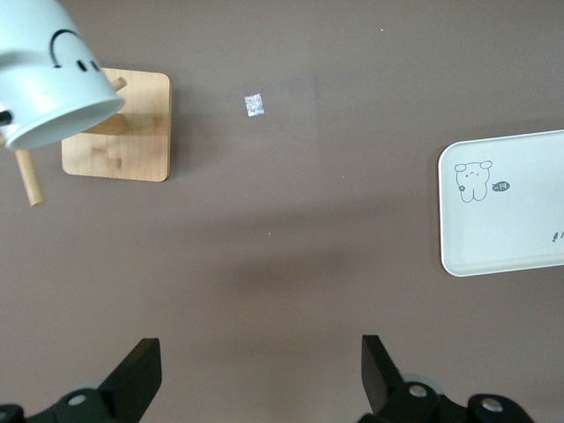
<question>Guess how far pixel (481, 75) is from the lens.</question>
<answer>20.1 in.</answer>
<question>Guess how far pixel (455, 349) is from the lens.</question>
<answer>23.4 in.</answer>
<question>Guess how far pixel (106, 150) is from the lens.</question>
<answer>20.4 in.</answer>
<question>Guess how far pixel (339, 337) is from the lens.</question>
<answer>23.1 in.</answer>
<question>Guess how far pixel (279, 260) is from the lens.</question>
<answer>22.1 in.</answer>
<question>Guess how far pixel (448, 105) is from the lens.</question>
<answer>20.4 in.</answer>
